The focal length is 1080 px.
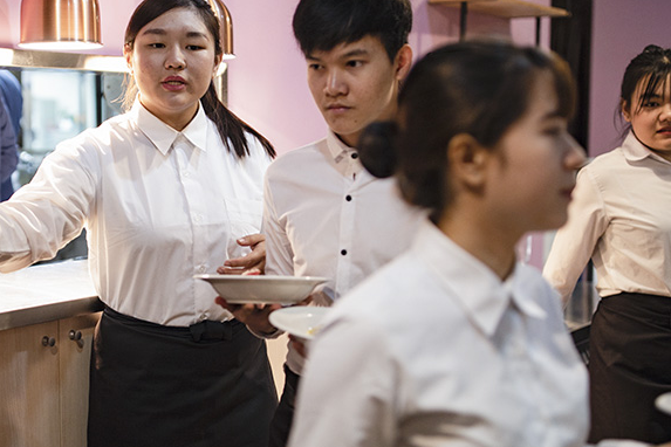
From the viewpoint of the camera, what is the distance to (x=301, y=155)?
2185 millimetres

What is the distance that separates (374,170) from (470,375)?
1.20ft

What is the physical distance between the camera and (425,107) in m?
1.28

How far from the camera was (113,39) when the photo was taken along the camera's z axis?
3281mm

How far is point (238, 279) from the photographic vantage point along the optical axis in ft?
6.21

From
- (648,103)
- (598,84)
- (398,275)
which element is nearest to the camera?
(398,275)

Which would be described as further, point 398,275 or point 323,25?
point 323,25

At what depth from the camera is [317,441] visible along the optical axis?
120 centimetres

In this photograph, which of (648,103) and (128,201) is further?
(648,103)

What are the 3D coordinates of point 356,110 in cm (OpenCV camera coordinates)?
(4, -21, 206)

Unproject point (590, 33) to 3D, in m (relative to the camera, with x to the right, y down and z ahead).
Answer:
(1.92, -1.43, 8.38)

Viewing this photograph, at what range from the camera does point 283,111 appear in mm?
4159

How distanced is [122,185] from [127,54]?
0.34 meters

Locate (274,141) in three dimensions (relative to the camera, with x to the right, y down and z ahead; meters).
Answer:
(-0.23, -0.31, 4.10)

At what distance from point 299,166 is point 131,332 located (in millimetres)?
563

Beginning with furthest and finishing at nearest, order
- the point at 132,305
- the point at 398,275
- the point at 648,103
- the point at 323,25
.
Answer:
the point at 648,103 → the point at 132,305 → the point at 323,25 → the point at 398,275

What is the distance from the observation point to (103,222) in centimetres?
242

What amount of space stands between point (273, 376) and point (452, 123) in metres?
1.77

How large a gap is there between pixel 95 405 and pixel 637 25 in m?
6.20

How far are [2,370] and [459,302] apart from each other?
1385 mm

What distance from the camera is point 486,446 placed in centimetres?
119

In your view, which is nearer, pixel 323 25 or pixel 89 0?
pixel 323 25

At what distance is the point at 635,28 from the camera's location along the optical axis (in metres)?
7.76
